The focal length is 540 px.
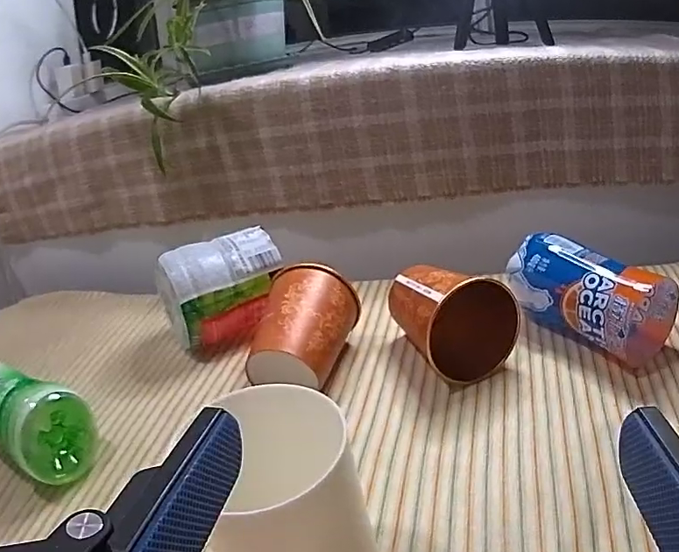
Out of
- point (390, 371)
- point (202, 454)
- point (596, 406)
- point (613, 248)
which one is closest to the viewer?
point (202, 454)

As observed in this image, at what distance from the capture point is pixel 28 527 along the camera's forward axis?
28.1 centimetres

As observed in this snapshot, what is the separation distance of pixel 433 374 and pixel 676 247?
12.42 inches

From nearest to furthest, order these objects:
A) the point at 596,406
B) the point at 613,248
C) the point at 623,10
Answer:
the point at 596,406, the point at 613,248, the point at 623,10

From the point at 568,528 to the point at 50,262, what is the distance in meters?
0.671

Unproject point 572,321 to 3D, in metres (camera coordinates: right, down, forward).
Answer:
(0.159, 0.032, 0.345)

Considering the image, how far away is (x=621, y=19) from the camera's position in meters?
1.015

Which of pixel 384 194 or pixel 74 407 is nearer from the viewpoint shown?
pixel 74 407

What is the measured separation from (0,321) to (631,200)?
725mm

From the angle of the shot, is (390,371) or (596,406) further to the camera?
(390,371)

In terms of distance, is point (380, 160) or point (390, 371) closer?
point (390, 371)

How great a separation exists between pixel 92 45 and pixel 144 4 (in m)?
0.306

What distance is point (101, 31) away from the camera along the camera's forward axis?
92.7 cm

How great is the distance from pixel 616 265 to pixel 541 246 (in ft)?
0.200

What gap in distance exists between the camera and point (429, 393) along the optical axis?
35.0 centimetres

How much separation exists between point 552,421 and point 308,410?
0.168 meters

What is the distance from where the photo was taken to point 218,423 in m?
0.110

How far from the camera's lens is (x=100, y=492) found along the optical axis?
307 mm

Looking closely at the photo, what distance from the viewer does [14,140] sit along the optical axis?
594 millimetres

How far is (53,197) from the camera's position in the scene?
60.3 centimetres

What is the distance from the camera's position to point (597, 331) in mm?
325

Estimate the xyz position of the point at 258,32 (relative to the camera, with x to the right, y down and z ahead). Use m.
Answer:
(-0.107, -0.292, 0.605)

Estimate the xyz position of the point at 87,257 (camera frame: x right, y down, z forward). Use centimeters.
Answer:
(-32.3, -2.2, 63.4)
